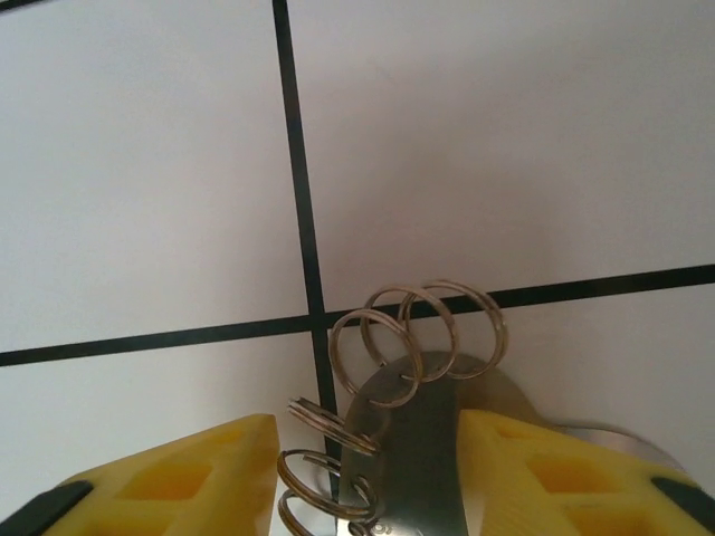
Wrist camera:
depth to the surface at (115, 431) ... 11.5cm.
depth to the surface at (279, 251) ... 10.8cm.
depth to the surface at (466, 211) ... 10.0cm.
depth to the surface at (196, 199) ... 11.3cm.
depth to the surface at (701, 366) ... 9.0cm.
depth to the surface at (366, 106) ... 10.5cm.
